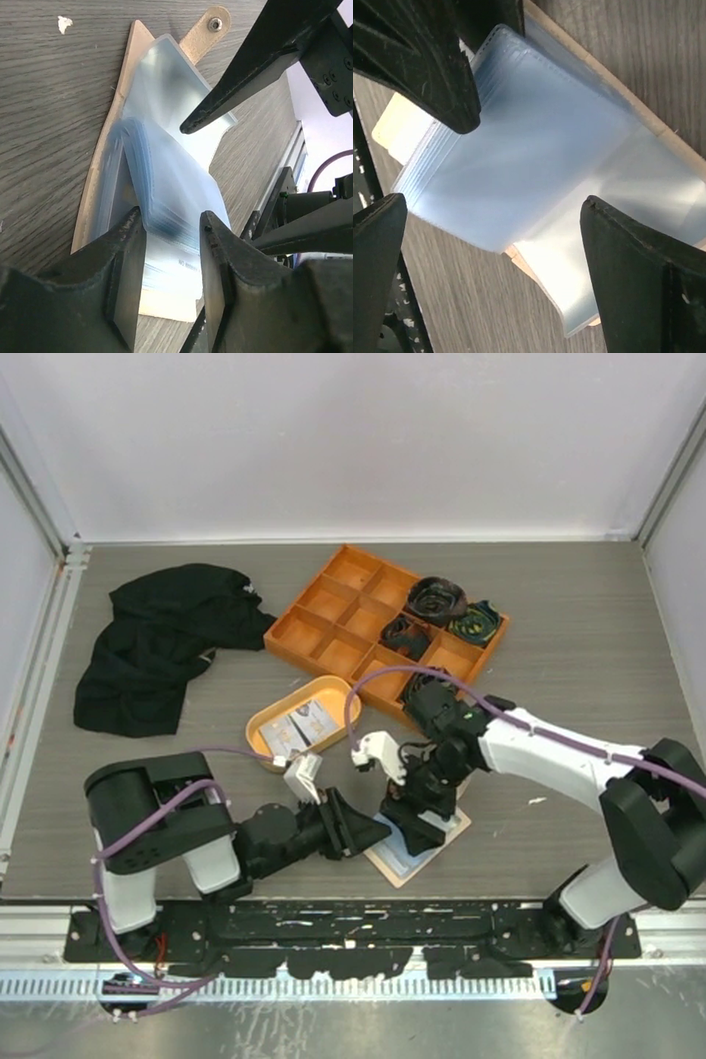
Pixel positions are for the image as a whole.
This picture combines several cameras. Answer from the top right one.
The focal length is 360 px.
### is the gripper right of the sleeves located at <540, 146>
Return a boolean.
False

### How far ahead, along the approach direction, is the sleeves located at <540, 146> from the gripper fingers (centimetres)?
About 1.1 centimetres

